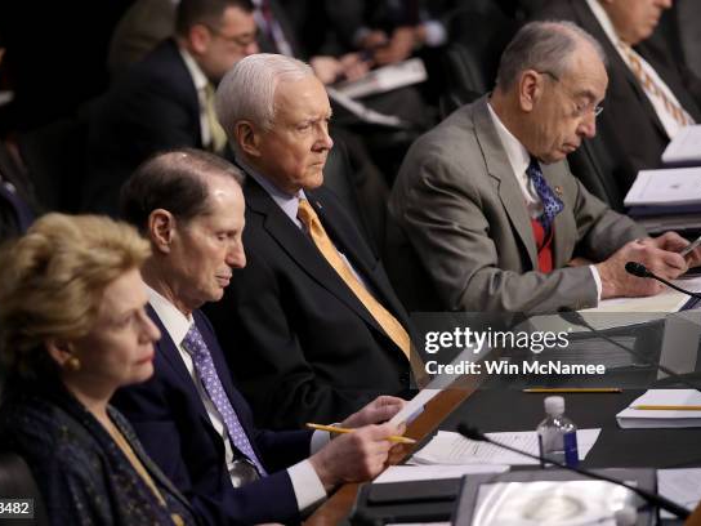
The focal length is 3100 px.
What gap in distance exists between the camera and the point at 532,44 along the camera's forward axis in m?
7.48

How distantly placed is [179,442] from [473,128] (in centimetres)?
264

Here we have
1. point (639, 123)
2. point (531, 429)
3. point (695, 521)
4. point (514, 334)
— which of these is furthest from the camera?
point (639, 123)

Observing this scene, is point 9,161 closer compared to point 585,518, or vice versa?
point 585,518

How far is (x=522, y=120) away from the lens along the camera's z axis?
751 centimetres

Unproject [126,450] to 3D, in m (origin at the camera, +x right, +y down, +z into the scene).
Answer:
(-0.32, 0.27, 4.42)

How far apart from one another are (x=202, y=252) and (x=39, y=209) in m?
4.70

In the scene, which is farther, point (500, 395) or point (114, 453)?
point (500, 395)

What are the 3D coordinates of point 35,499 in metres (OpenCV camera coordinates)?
(-0.41, 0.31, 4.07)

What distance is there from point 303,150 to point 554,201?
144 cm

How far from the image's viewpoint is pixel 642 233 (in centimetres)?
786

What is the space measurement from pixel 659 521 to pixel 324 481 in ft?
3.42

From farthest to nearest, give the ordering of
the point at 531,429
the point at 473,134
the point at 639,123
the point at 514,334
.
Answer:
the point at 639,123, the point at 473,134, the point at 514,334, the point at 531,429

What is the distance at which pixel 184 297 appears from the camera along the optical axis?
5.34 metres

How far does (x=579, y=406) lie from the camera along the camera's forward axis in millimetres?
5517

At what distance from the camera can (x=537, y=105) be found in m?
7.49

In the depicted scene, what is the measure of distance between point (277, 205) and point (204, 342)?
3.49 ft

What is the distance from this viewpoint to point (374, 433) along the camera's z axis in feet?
16.6

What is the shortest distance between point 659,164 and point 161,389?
448 centimetres

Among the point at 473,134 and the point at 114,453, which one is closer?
the point at 114,453

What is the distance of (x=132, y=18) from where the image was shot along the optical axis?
11.5m

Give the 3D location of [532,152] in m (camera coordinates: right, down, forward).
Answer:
(0.45, -0.27, 7.59)

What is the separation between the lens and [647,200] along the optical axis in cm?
781
